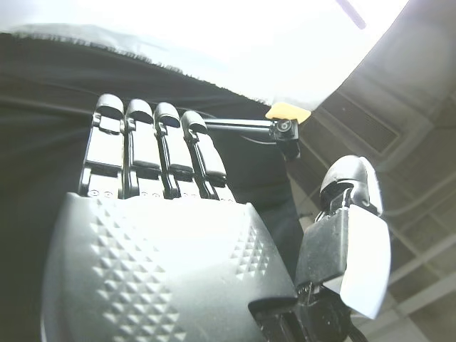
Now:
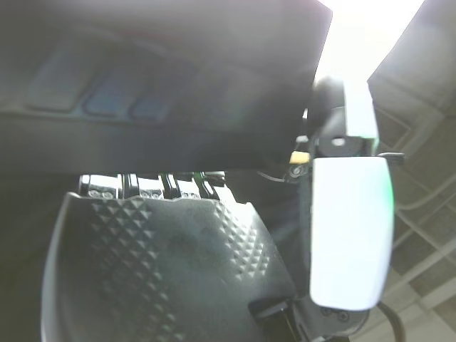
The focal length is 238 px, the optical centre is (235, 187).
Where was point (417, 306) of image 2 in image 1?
[394, 311]
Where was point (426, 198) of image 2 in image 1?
[410, 205]
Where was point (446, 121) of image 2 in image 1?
[434, 130]
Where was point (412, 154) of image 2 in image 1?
[399, 162]
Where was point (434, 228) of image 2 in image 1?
[416, 235]
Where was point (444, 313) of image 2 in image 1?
[419, 320]
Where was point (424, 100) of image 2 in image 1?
[415, 108]
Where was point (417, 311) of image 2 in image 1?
[393, 317]
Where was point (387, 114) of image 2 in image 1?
[377, 118]
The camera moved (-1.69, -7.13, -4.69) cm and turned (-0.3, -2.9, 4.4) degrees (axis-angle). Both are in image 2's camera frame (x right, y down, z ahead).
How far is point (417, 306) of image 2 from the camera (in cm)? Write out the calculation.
Same point in image 1: (394, 311)
Lens distortion: too large to triangulate
Estimated depth: about 217.8 cm
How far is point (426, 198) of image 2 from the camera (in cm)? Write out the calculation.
Same point in image 1: (410, 205)
Lens distortion: too large to triangulate
Estimated depth: about 207.2 cm
